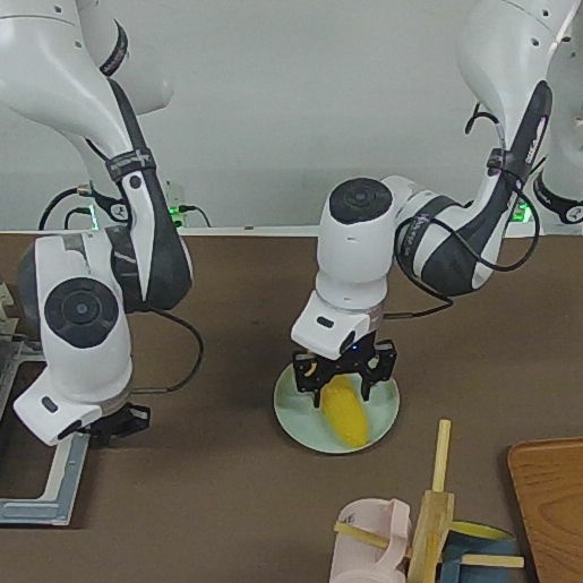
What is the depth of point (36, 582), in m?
0.88
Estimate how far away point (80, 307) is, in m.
0.67
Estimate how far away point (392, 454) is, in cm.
99.2
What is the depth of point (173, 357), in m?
1.08
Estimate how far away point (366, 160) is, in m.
1.86
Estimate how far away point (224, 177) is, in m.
1.90
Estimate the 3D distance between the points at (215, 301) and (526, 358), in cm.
51.2
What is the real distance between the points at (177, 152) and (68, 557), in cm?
123.9
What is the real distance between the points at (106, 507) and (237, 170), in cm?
118.6
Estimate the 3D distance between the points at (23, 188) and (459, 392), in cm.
144.6
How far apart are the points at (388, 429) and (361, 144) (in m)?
1.07
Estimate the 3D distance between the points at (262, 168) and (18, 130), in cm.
61.3
